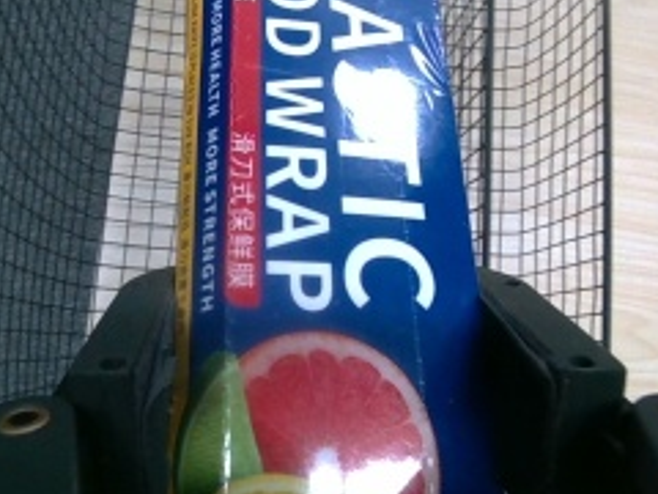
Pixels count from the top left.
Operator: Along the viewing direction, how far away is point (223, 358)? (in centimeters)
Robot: 7.5 centimeters.
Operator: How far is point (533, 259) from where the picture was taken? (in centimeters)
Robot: 41.0 centimeters.
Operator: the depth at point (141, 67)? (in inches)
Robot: 14.8 inches.
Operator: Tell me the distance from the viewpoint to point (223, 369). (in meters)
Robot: 0.075 meters.
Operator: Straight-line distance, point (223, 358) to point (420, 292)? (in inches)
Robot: 1.2 inches.
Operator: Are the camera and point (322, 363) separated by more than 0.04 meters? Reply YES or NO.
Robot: YES.
